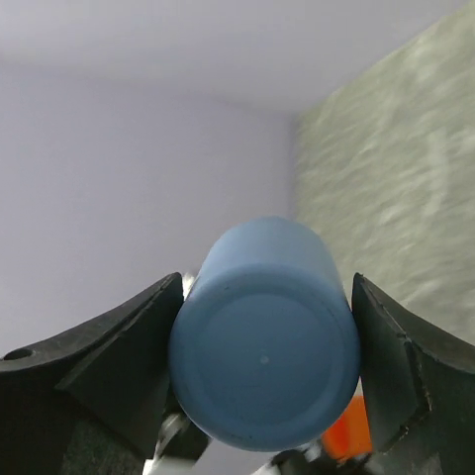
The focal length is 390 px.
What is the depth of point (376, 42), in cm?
65.0
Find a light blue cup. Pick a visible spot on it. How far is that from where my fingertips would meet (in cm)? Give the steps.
Where the fingertips would meet: at (266, 283), depth: about 14.9 cm
Light blue cup: at (265, 338), depth: about 11.1 cm
Ahead = object depth - fingertip depth = 11.1 - 14.9 = -3.8 cm
Right of the fingertips: about 0.1 cm
Down from the fingertips: about 1.1 cm
Straight-line distance = sqrt(ahead^2 + right^2 + down^2) = sqrt((-3.8)^2 + 0.1^2 + 1.1^2) = 4.0 cm
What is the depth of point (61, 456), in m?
0.070
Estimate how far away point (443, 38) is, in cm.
56.2
